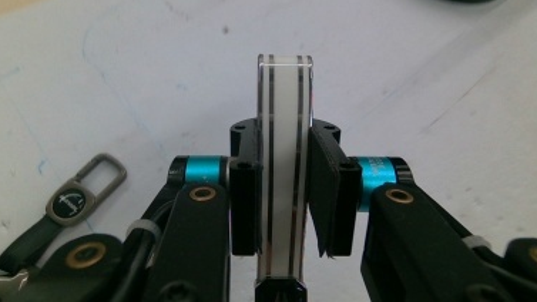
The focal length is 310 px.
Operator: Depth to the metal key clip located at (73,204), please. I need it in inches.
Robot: 6.3 inches
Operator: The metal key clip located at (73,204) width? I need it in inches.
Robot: 0.8 inches
